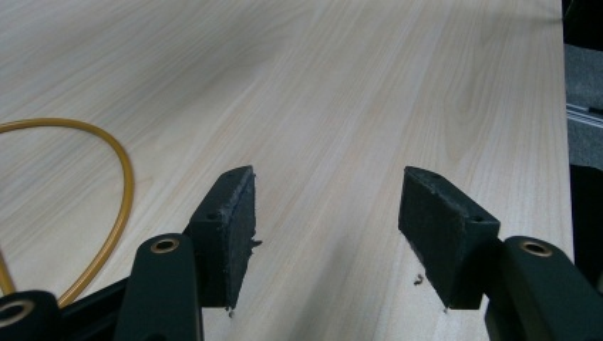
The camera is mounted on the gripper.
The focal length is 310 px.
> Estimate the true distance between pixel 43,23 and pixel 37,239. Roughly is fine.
roughly 25 centimeters
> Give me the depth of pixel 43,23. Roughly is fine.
roughly 30 centimeters
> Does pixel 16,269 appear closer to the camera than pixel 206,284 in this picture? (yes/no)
no
